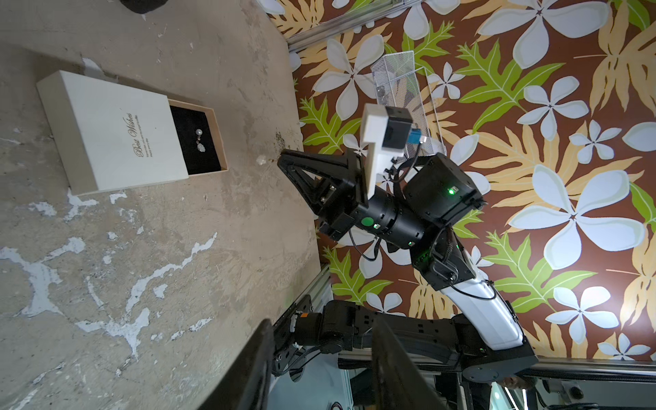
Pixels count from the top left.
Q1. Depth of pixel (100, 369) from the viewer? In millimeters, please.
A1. 207 mm or so.

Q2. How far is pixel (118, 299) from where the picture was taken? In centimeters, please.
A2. Looks like 22.6 cm.

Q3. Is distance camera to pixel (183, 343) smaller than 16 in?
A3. yes

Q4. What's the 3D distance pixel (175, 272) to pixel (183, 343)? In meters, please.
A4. Roughly 0.083 m in a straight line.

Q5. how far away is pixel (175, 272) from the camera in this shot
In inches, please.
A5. Maybe 11.2 in.

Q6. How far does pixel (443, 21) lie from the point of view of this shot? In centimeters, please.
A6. I'd estimate 67.3 cm.

